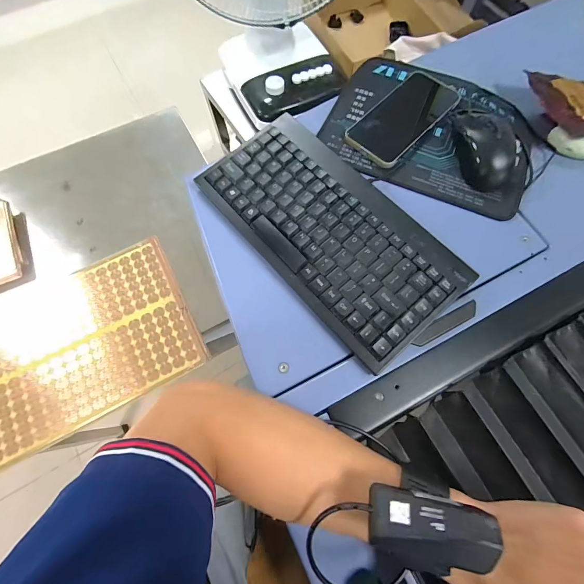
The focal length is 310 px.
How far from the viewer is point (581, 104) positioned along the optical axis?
38.5 centimetres

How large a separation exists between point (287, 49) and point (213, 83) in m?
0.214

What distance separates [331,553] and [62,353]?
0.580 metres

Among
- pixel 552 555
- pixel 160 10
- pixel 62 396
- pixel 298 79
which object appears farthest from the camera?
pixel 160 10

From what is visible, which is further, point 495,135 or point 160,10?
point 160,10

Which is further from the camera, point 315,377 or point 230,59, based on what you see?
point 230,59

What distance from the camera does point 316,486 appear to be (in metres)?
0.219

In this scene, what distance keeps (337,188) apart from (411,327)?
0.170m

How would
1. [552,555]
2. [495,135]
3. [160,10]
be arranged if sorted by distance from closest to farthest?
[552,555] → [495,135] → [160,10]

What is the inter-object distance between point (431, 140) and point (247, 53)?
2.036 feet

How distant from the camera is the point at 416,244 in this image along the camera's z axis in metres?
0.315

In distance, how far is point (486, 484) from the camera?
27.7 centimetres

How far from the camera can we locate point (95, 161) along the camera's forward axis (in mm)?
722

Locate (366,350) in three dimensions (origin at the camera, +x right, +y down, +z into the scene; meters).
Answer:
(0.072, 0.055, 0.289)

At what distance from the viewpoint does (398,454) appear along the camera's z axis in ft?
0.953

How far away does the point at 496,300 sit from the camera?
0.318 m

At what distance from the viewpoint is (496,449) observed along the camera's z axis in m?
0.274

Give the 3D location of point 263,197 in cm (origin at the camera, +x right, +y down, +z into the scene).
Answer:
(-3.2, -10.7, 34.4)

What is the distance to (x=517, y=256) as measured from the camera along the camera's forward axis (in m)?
0.335

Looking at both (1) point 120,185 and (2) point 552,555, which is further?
(1) point 120,185

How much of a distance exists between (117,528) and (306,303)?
216 mm

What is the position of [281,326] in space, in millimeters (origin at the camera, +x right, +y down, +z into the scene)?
(-10, 35, 311)

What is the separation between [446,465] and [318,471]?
0.128 m
